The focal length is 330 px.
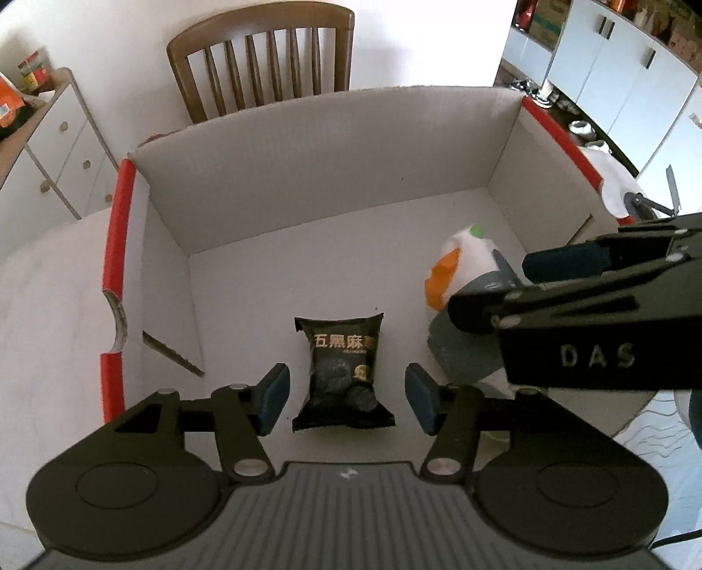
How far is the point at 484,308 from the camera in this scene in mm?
128

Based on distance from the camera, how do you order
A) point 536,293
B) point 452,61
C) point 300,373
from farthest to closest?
point 452,61 > point 300,373 > point 536,293

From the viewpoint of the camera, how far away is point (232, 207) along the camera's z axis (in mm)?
213

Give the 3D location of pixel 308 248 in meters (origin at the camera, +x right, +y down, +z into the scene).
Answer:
(-0.030, -0.033, 0.245)

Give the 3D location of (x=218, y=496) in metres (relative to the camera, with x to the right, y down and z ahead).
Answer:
(-0.024, 0.038, 0.049)

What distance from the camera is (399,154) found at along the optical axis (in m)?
0.219

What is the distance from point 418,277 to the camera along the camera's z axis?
237 mm

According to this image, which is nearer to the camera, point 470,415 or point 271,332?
point 470,415

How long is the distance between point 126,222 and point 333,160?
0.135 meters

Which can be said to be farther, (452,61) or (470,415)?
(452,61)

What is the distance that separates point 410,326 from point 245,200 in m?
0.142

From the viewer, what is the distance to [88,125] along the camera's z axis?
0.593 meters

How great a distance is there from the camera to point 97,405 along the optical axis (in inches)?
7.24

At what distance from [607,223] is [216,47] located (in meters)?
0.866

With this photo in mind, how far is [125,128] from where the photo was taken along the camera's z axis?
0.703 m

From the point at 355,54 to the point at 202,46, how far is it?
16.61 inches

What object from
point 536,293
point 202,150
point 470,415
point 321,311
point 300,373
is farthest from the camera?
point 321,311

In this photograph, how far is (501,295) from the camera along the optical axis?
0.119 m

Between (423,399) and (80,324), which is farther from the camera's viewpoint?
(80,324)

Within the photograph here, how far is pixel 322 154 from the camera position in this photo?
200mm

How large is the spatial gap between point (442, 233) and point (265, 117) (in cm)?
16.2

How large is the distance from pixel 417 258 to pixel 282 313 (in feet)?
0.353

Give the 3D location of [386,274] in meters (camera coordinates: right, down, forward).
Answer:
(0.028, -0.013, 0.238)
